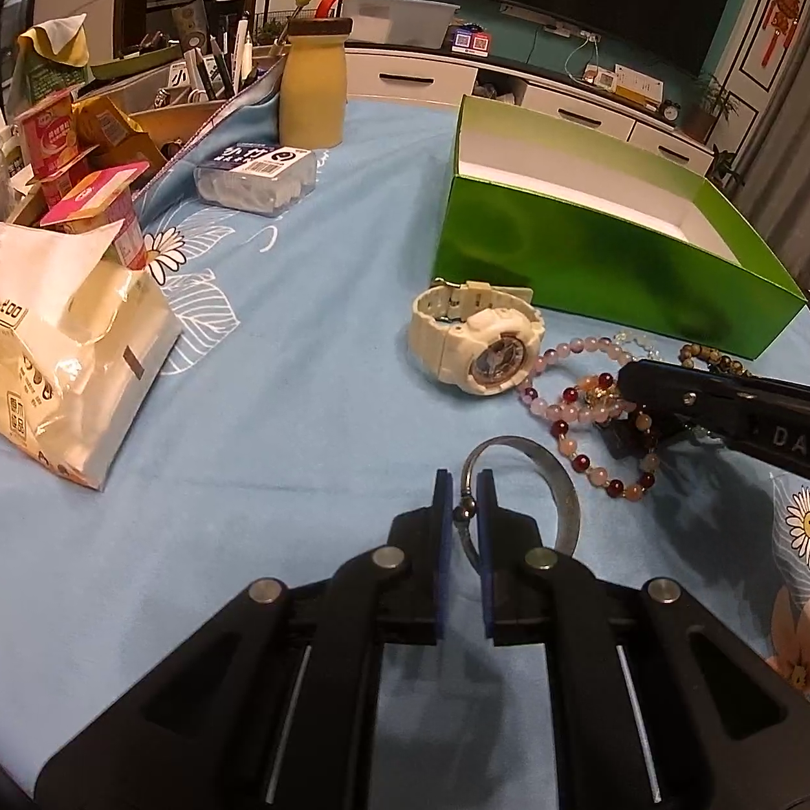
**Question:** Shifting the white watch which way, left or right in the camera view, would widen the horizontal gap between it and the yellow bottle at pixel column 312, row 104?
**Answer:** right

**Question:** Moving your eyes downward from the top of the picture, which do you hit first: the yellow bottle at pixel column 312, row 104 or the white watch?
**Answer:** the yellow bottle

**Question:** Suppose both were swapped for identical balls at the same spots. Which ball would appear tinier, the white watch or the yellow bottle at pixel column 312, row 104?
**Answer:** the yellow bottle

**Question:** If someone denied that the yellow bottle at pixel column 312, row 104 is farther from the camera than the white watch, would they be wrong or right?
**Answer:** wrong

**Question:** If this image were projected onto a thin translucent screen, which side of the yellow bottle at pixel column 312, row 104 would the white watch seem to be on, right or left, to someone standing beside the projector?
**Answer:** right

